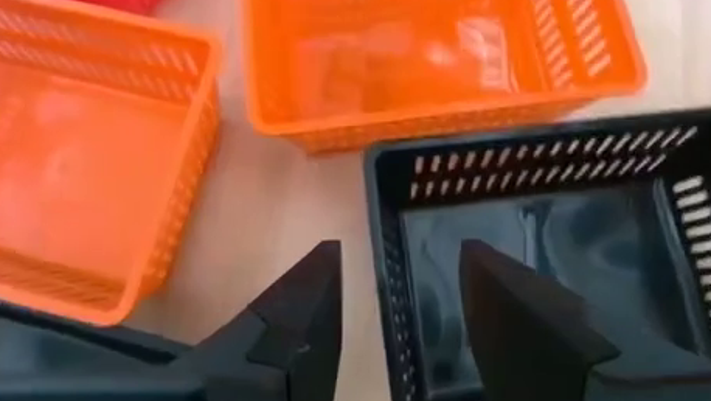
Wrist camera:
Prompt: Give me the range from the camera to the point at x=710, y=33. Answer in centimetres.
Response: It's 25.8 cm away.

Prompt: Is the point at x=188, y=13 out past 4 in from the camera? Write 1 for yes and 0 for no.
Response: 1

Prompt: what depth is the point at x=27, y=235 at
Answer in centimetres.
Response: 24.1 cm.

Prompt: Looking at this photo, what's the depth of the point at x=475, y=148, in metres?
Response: About 0.192 m from the camera.

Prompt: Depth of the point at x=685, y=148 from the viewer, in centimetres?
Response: I'd say 21.3 cm.

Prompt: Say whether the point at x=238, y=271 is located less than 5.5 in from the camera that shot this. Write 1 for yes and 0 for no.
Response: 0

